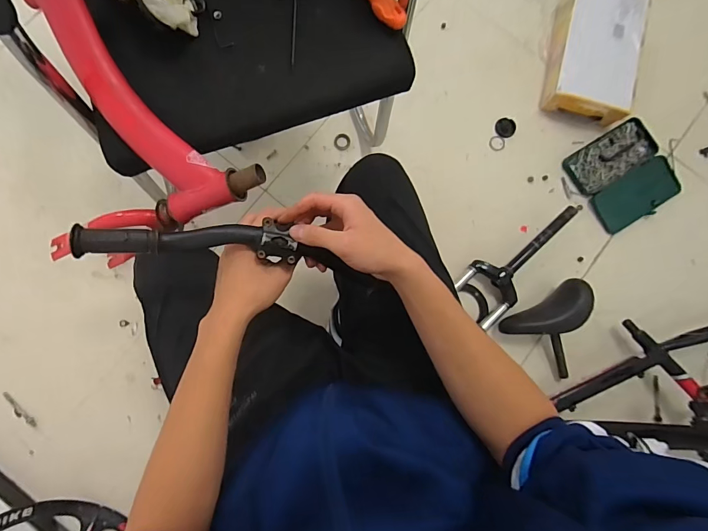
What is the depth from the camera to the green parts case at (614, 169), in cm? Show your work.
Edges: (597, 137), (650, 215)
Actual span across the view: about 25.4 cm
Apparent span = sqrt((650 - 597)^2 + (215 - 137)^2) = 94 px
Focal length: about 380 px
Distance from the camera = focal length * actual span / apparent span = 380 * 25.4 / 94 = 102.7 cm
